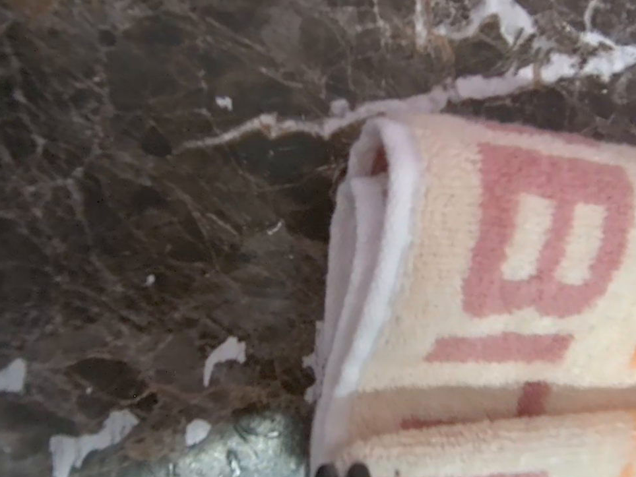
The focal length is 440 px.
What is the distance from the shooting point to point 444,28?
0.357 feet

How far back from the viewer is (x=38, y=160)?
0.306 ft

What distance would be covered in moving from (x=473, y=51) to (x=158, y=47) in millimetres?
76

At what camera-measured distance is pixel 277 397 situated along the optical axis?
0.374 feet

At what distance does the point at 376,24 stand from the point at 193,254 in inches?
2.61

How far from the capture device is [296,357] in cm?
11.4

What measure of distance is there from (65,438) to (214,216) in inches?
2.26

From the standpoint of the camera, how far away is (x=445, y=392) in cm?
10.6

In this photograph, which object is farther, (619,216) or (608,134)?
(608,134)

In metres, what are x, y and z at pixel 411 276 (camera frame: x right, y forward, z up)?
(0.020, 0.092, -0.007)

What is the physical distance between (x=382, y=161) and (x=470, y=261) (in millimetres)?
28

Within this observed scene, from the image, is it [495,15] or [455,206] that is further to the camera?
[495,15]

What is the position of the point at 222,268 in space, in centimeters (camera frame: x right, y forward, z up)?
(-2.2, 10.6, -0.6)

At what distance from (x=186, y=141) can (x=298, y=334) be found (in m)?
0.051

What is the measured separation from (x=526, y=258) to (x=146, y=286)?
85mm

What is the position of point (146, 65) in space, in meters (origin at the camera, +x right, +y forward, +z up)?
(-0.036, 0.095, 0.034)

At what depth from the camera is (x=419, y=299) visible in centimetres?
9.4

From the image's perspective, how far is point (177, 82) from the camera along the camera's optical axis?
9.7 centimetres

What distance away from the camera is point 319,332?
0.114 m

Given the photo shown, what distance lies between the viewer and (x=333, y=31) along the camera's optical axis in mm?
103
